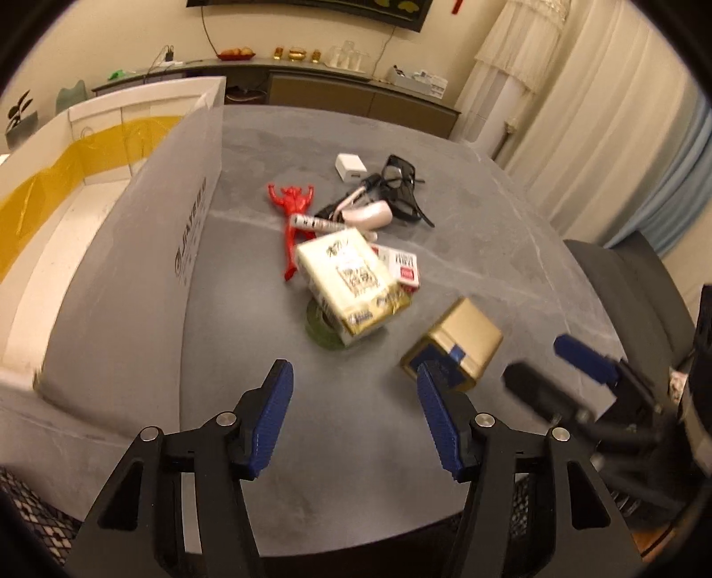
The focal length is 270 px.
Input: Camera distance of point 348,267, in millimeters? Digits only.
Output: 183
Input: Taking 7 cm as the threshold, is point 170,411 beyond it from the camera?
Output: Yep
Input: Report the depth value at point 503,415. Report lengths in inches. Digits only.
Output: 7.3
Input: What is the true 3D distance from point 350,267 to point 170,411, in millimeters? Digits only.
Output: 146
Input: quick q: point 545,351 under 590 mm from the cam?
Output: Yep
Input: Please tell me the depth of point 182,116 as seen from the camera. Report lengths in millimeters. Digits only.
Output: 209
